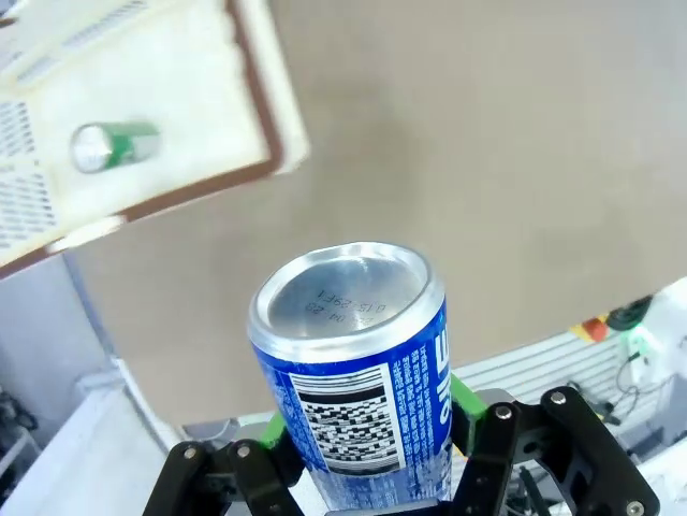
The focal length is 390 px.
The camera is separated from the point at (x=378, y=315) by 4 inches.
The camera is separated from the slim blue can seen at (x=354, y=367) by 3 inches.
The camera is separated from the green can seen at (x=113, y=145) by 13 inches.
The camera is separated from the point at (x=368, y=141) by 18 inches.
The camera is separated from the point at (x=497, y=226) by 19 inches.
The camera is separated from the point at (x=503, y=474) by 3 inches.
